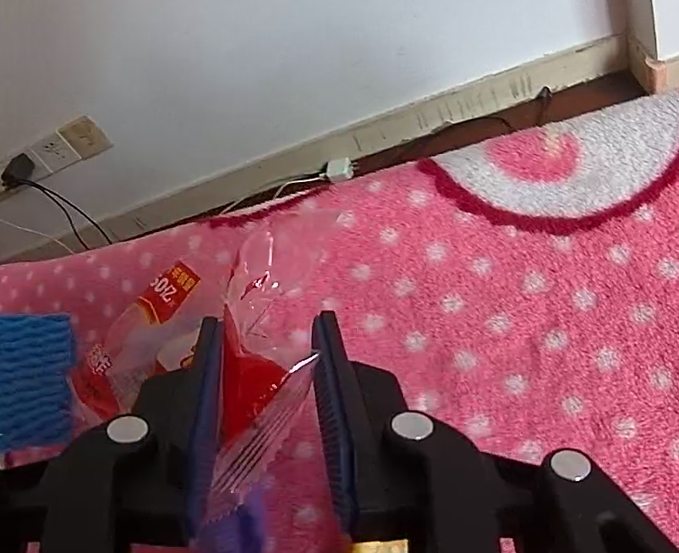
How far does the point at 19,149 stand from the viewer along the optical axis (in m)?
0.922

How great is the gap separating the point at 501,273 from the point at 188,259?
0.431ft

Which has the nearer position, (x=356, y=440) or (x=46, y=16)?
(x=356, y=440)

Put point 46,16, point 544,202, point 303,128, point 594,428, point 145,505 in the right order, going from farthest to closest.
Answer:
point 303,128 → point 46,16 → point 544,202 → point 594,428 → point 145,505

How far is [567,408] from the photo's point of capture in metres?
0.135

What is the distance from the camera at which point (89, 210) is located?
3.527 feet

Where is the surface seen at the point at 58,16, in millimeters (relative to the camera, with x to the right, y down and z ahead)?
(-463, -425, 696)

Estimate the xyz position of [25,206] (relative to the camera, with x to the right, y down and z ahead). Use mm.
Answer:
(-736, -148, 1062)

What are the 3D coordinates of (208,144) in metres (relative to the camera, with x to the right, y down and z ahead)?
(-0.247, -0.248, 0.941)

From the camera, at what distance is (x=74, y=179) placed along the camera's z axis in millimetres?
996

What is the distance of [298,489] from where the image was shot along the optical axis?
0.156 metres

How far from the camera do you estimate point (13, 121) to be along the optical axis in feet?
2.836

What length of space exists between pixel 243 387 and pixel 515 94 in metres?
0.881

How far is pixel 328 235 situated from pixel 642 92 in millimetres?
831

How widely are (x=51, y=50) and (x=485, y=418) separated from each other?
0.918 meters

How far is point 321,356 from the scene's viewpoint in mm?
107

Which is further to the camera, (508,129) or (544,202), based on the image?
(508,129)

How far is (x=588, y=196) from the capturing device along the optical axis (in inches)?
6.20

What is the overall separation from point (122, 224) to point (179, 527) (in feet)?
3.794

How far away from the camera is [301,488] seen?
156 mm

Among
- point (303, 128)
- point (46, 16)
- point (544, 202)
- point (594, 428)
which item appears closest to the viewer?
point (594, 428)

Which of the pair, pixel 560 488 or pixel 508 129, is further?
pixel 508 129

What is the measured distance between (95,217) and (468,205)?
1101mm
